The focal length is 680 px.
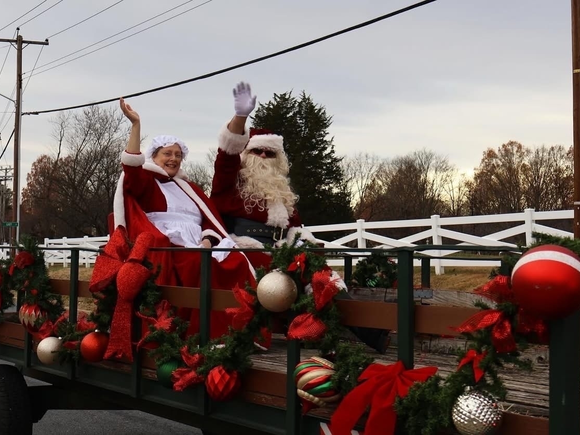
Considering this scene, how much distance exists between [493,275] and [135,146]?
8.49 ft

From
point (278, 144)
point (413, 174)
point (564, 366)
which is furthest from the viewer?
point (413, 174)

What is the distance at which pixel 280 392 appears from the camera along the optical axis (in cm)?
264

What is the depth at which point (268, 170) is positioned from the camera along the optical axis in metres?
4.78

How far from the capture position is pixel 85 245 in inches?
870

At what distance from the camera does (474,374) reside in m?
1.92

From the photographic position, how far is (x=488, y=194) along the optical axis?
34637 millimetres

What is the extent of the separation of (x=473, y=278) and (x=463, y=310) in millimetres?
9534

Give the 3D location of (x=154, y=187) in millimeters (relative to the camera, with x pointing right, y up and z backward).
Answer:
(-892, 201, -4488)

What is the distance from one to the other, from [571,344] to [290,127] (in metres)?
25.1

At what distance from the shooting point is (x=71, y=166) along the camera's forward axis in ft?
137

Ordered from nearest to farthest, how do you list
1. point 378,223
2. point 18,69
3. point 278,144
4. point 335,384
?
1. point 335,384
2. point 278,144
3. point 378,223
4. point 18,69

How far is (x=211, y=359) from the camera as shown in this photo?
2788 mm

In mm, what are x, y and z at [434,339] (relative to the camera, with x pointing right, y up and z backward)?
(798, -676, -3763)

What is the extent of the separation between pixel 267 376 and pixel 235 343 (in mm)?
182

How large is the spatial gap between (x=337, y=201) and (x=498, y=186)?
38.2 ft

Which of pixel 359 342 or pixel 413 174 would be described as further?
pixel 413 174

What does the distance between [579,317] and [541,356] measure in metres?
1.65

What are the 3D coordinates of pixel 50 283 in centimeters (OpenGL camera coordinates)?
(-142, -39, -403)

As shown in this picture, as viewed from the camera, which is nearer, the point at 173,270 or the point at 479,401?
the point at 479,401

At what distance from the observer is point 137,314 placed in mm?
3288

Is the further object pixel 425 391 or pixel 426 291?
pixel 426 291

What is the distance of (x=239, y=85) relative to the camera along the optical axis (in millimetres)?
3833
